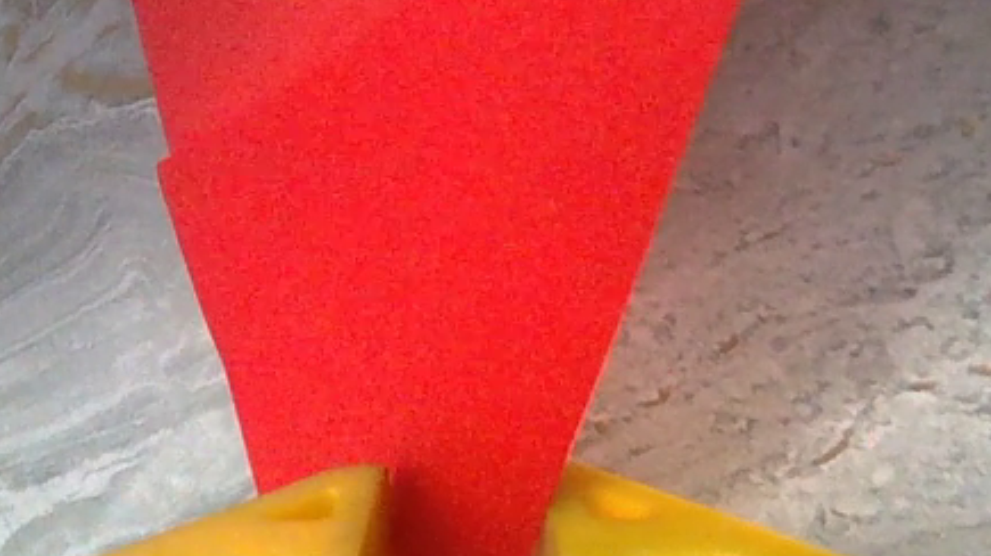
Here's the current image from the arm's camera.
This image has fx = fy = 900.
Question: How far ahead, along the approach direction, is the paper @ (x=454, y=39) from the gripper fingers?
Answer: approximately 1.5 inches

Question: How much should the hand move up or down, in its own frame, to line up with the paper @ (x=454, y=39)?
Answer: up by 1.5 inches

